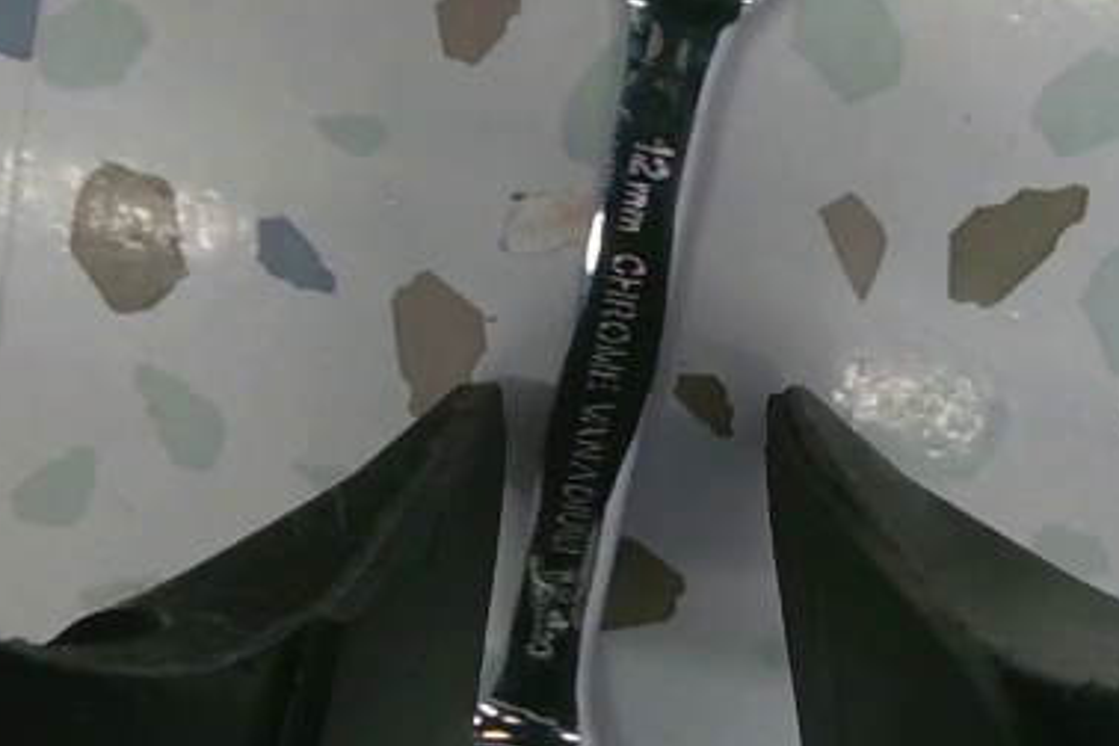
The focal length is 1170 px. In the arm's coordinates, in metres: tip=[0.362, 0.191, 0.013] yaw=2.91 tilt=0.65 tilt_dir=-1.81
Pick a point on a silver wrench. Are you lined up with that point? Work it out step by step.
Silver wrench: pixel (629, 341)
Spot straight below the gripper: (628, 409)
Offset right in the picture ≈ 0.001 m
Offset up in the picture ≈ 0.009 m
Picture right, in the arm's axes = (cos(yaw), sin(yaw)) = (cos(2.91), sin(2.91)) = (-0.973, 0.230)
Picture up, in the arm's axes = (-sin(yaw), cos(yaw)) = (-0.230, -0.973)
Move = offset right × picture right + offset up × picture up = 0.001 × (-0.973, 0.230) + 0.009 × (-0.230, -0.973) = (-0.003, -0.009) m
Goal = tip + move = (0.362, 0.191) + (-0.003, -0.009) = (0.359, 0.182) m
Length of the move = √((-0.003)² + (-0.009)²) = 0.009 m
Lined up (within 0.02 m)? 0.009 < 0.02, so yes
